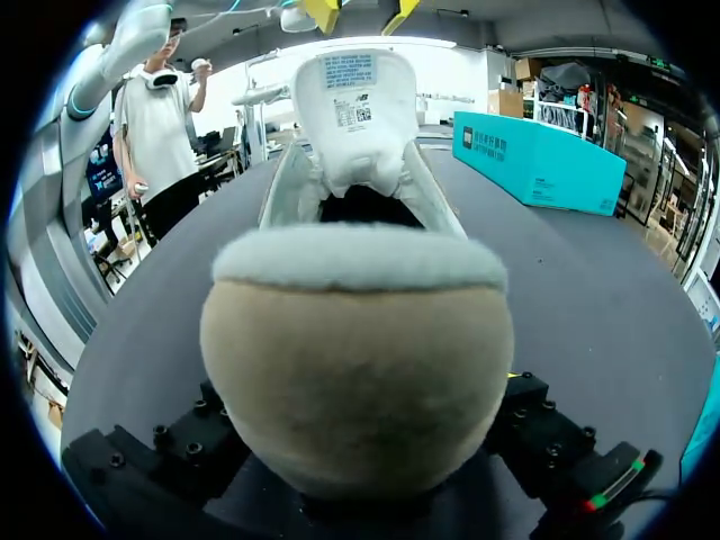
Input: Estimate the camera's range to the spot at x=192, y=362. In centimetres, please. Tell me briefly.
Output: Its depth is about 13.1 centimeters.
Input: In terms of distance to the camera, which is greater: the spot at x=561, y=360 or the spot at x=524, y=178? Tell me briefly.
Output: That would be the spot at x=524, y=178.
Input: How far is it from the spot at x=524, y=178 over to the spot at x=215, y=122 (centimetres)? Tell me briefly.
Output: Looks like 425.8 centimeters.
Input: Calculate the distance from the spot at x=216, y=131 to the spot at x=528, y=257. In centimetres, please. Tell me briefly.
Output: It's about 432.1 centimeters.
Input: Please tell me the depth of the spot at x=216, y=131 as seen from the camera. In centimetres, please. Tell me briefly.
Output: Depth: 261.7 centimeters.
